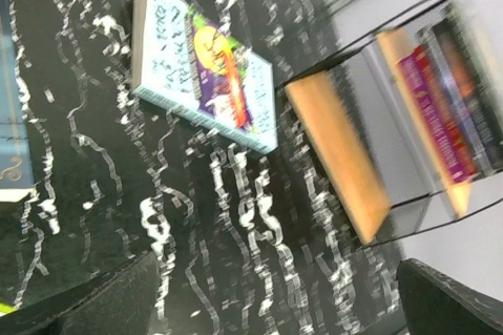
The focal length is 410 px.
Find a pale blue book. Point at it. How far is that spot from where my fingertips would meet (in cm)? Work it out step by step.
Where the fingertips would meet: pixel (280, 267), depth: about 14.9 cm
Pale blue book: pixel (192, 70), depth: about 44.9 cm
Forward = object depth - fingertip depth = 44.9 - 14.9 = 30.0 cm
Right of the fingertips: about -10.1 cm
Down from the fingertips: about -17.7 cm
Straight-line distance = sqrt(forward^2 + right^2 + down^2) = sqrt(30.0^2 + (-10.1)^2 + (-17.7)^2) = 36.3 cm
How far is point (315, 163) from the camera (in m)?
0.646
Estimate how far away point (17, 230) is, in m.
0.285
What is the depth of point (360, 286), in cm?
64.5
